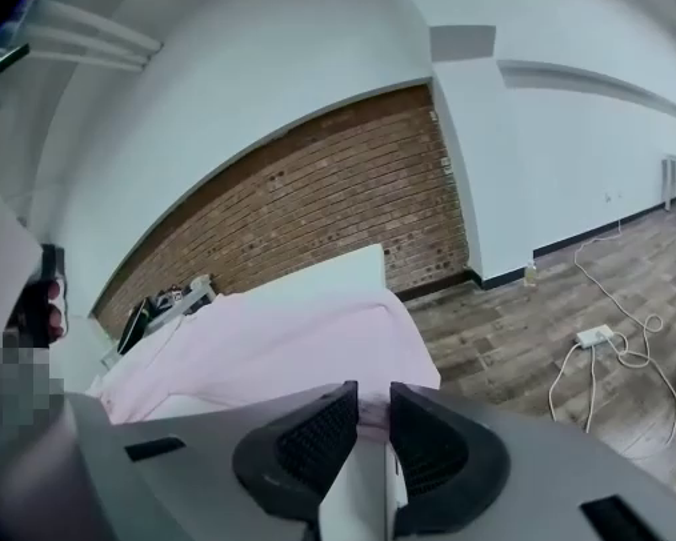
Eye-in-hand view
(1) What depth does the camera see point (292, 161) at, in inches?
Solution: 49.4
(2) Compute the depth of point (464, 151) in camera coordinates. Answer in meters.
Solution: 0.903
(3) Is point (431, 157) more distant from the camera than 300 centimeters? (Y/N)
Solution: N.
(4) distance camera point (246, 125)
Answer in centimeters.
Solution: 108.6
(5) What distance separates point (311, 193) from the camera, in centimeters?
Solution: 131.6
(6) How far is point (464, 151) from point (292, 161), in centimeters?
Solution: 104.0
